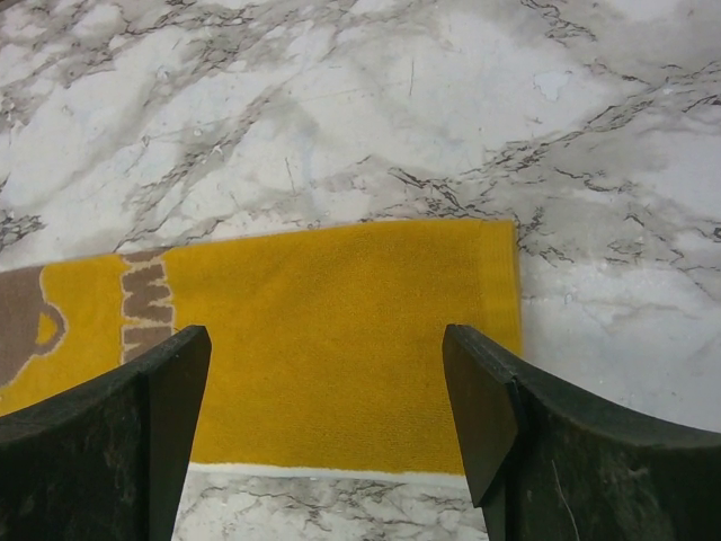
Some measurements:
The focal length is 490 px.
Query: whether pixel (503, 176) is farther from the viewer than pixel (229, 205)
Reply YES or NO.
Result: NO
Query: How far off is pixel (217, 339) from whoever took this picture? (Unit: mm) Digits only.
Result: 275
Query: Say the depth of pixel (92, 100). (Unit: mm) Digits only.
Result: 332
